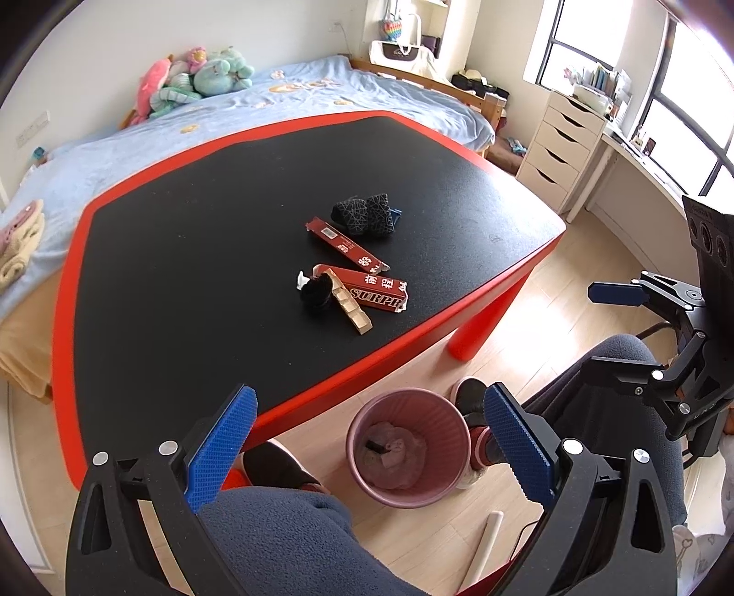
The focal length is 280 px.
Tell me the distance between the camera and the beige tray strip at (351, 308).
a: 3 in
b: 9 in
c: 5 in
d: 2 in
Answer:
b
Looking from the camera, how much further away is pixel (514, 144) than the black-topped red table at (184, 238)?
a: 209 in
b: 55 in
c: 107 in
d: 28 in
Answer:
b
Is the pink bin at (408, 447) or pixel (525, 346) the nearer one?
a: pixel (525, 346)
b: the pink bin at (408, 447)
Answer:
b
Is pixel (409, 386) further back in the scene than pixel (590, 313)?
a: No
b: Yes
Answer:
a
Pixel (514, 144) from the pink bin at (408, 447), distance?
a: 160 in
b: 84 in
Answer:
b
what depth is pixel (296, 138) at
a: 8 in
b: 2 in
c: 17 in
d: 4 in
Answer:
c
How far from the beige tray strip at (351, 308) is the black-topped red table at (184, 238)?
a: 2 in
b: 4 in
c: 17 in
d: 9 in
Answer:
d
